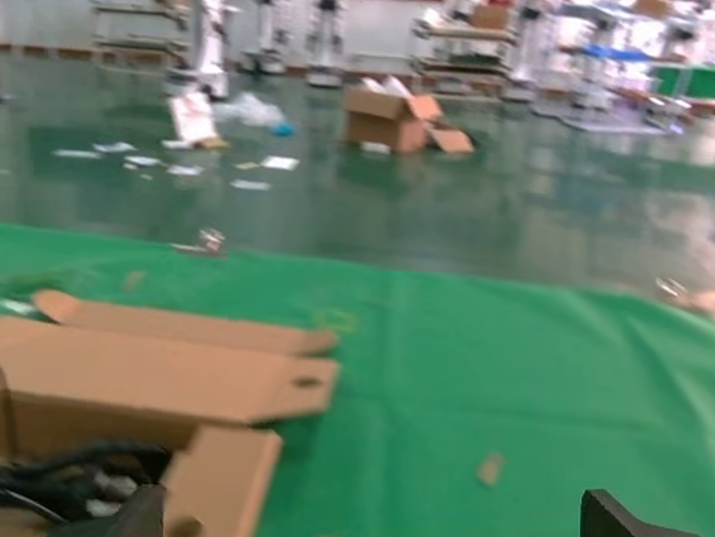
### I'm trying to figure out if pixel (372, 132) or pixel (93, 533) is closer to the camera. Which?
pixel (93, 533)

### what depth is pixel (604, 48) at
Give it in m.
about 4.80 meters

### Camera-to-pixel (432, 216) range? Give it in m.
about 3.07 meters

### how far between pixel (65, 0) and pixel (604, 48)
Give it in m.
about 5.03 meters

### Which sits further from the lens, pixel (672, 186) or pixel (65, 0)?
pixel (65, 0)

